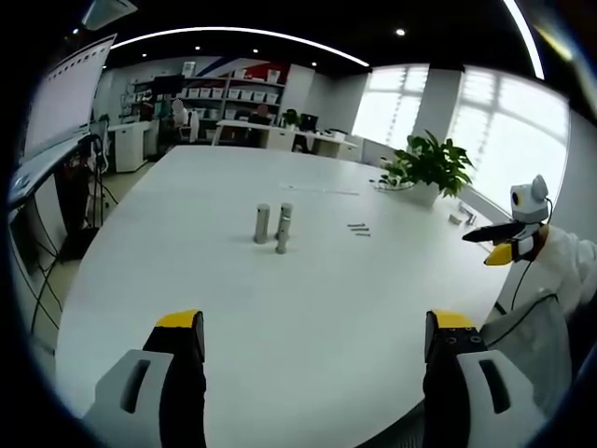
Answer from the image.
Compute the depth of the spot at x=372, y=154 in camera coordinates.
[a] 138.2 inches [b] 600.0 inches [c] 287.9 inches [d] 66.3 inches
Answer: [d] 66.3 inches
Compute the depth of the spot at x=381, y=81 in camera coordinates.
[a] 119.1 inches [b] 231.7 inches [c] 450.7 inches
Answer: [a] 119.1 inches
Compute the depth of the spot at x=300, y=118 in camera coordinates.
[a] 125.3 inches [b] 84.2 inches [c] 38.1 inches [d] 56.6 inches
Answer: [a] 125.3 inches
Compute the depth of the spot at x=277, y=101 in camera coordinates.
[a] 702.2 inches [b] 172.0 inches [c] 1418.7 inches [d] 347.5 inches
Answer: [b] 172.0 inches
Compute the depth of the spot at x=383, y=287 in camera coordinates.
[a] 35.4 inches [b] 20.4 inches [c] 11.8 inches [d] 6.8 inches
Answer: [c] 11.8 inches
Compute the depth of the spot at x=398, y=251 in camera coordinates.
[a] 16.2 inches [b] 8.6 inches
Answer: [a] 16.2 inches
